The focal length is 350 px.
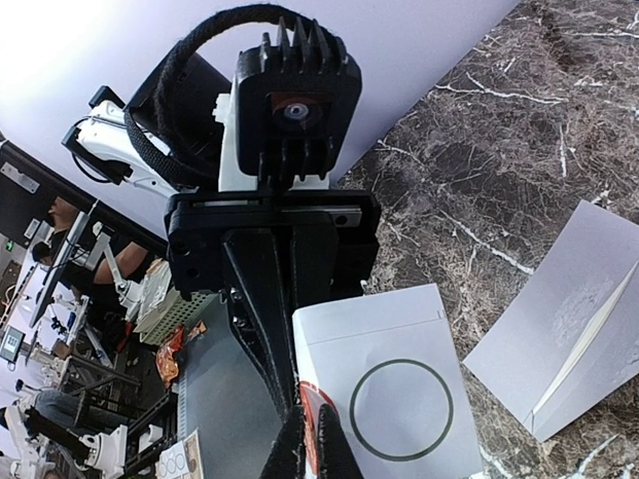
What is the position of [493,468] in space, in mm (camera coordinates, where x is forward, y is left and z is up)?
(247, -159, -207)

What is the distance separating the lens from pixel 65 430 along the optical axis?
682 millimetres

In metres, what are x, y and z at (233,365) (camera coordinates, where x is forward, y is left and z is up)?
(0.620, 0.161, -0.237)

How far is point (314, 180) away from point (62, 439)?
100.6cm

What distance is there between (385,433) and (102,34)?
69.6 cm

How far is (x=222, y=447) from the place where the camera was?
0.518 m

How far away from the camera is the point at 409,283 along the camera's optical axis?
0.441 metres

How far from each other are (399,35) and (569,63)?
32.9 centimetres

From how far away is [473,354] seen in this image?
1.066ft

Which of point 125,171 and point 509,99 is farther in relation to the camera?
point 509,99

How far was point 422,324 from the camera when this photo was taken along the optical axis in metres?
0.108

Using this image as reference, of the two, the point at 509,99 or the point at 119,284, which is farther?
the point at 119,284

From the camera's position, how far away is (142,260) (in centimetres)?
124.6

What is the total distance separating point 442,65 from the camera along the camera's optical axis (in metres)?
0.649

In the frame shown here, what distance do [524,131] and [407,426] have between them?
0.456 m

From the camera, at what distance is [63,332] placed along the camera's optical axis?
267.9 cm

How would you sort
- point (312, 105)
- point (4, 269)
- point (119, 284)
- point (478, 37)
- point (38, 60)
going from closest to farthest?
point (312, 105) < point (38, 60) < point (478, 37) < point (119, 284) < point (4, 269)

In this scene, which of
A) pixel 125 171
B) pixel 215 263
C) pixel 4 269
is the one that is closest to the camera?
pixel 215 263

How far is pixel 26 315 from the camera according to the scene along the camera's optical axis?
2584mm

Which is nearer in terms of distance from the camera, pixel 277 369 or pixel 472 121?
pixel 277 369

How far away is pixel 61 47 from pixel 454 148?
0.711 metres

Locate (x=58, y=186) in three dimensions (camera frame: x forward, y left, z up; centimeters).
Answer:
(58.4, 53.9, 11.0)

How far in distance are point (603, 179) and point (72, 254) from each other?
41.68 inches
